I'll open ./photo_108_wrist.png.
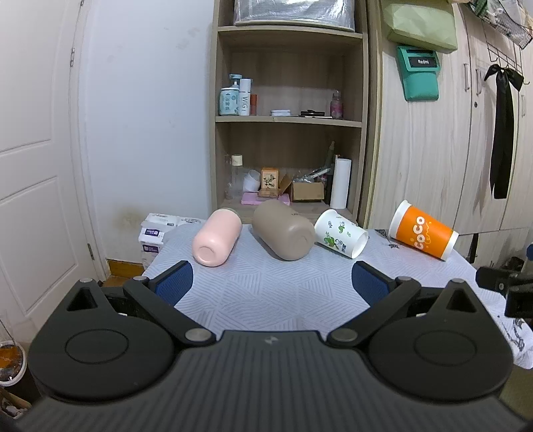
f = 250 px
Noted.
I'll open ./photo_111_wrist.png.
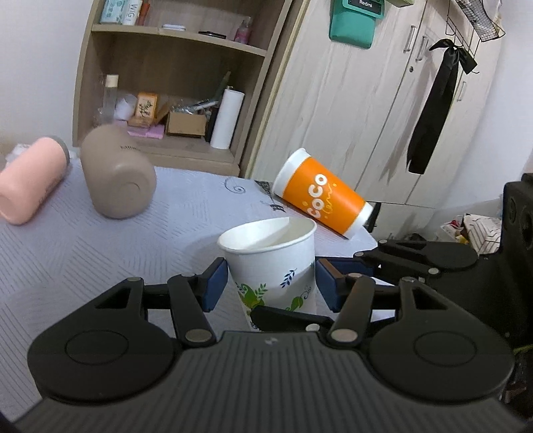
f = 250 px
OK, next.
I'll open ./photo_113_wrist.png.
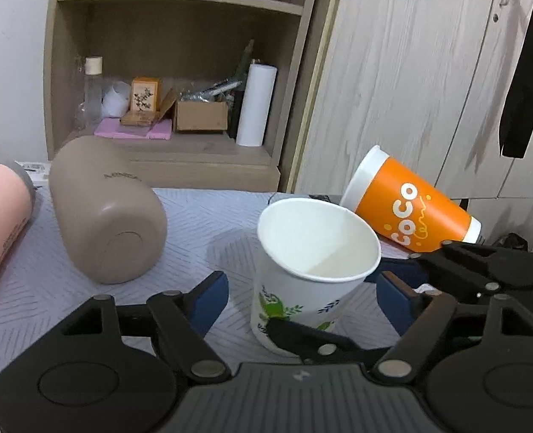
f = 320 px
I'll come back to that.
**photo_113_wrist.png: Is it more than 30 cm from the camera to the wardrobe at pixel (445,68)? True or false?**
True

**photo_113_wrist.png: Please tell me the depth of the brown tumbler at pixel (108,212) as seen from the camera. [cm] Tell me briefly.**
It's about 17.4 cm away.

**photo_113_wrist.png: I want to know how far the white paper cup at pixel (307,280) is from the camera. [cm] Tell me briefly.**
Around 14.0 cm.

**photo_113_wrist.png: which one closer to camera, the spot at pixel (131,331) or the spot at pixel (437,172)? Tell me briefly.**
The spot at pixel (131,331).

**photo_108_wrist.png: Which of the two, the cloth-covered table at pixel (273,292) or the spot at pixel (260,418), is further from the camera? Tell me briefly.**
The cloth-covered table at pixel (273,292).

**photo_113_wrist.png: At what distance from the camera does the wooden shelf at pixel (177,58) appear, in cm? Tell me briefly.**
Depth: 74.7 cm.

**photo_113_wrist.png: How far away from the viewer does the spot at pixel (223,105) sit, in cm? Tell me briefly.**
69.6 cm.

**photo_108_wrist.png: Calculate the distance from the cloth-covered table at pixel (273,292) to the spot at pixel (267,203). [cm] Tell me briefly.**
Around 17.4 cm.

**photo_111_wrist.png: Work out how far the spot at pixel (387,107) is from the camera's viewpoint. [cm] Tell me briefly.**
Approximately 69.5 cm.

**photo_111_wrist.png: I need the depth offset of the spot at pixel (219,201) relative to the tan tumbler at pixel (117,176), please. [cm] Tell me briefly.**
My estimate is 13.2 cm.

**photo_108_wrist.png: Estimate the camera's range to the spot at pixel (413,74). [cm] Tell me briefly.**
Looks like 58.1 cm.

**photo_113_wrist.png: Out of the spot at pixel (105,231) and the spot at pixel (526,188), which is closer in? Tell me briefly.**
The spot at pixel (105,231) sits closer.

